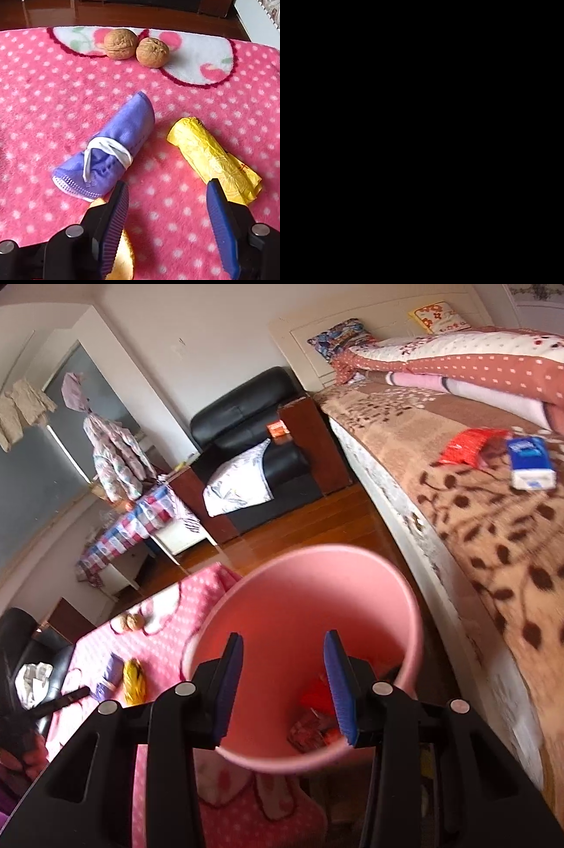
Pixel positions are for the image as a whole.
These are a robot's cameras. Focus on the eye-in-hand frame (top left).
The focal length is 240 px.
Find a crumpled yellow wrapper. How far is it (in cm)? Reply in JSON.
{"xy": [212, 154], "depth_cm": 19.0}
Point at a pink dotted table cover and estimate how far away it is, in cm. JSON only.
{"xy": [16, 112], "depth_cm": 20.2}
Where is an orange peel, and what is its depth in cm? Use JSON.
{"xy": [121, 267], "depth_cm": 13.7}
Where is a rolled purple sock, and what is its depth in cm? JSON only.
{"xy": [109, 146], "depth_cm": 17.4}
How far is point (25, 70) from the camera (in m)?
0.232
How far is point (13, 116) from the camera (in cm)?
19.9
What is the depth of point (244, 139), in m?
0.233
